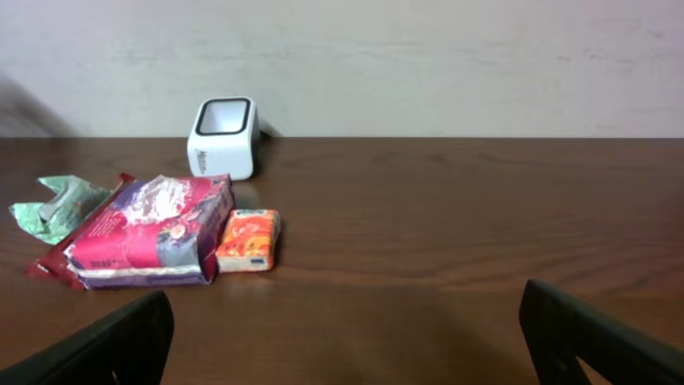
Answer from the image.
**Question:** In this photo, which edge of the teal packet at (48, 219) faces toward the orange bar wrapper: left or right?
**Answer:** Right

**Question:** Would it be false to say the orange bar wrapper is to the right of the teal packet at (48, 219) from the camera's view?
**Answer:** No

